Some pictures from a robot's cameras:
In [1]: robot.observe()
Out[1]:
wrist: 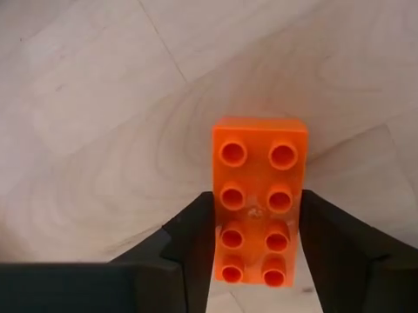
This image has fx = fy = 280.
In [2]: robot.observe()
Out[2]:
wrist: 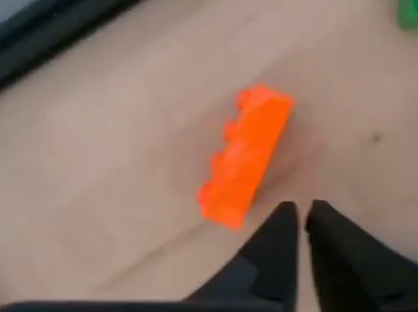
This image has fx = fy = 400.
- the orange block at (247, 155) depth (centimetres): 18
